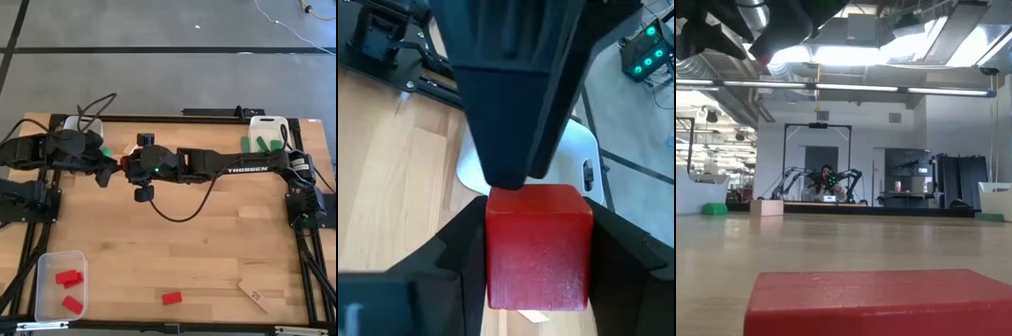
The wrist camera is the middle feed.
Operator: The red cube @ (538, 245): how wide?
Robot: 0.03 m
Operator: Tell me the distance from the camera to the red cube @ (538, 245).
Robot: 0.09 m
